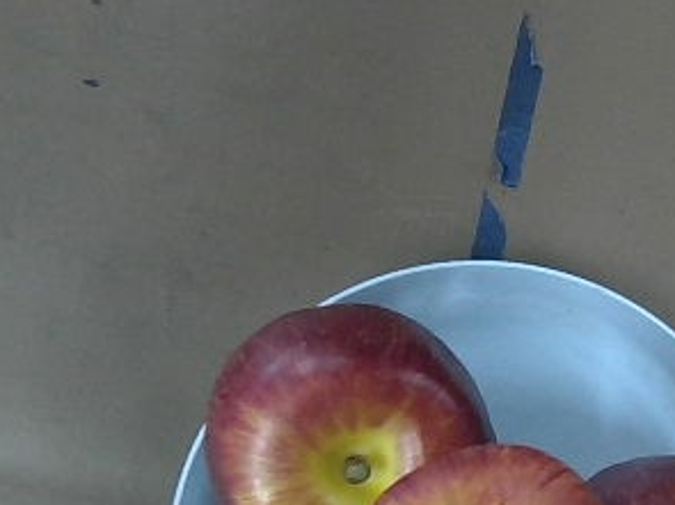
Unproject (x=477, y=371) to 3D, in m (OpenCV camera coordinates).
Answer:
(0.042, 0.036, 0.317)

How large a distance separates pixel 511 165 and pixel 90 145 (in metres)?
0.13

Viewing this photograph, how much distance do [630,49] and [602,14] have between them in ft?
0.04

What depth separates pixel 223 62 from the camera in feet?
1.08

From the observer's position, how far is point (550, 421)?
0.32 meters

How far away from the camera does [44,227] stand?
0.33 meters

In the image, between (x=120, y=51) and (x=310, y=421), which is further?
(x=120, y=51)

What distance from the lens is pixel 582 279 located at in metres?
0.30

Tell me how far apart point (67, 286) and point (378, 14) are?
124mm

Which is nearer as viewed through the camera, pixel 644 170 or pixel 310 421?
pixel 310 421

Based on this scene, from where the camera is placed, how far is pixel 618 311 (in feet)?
1.00

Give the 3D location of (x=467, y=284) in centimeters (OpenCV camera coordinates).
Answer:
(3.8, 0.9, 30.9)

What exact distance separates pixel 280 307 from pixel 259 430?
7.7cm

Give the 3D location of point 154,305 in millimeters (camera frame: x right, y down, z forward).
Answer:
(-55, 16, 327)

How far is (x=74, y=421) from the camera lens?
1.069 ft

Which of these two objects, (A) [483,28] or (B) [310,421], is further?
(A) [483,28]

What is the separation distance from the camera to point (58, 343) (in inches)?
12.89

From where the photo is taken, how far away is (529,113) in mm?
327

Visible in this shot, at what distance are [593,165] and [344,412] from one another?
0.13m

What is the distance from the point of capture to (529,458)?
0.689 feet

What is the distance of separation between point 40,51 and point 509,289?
0.510 feet
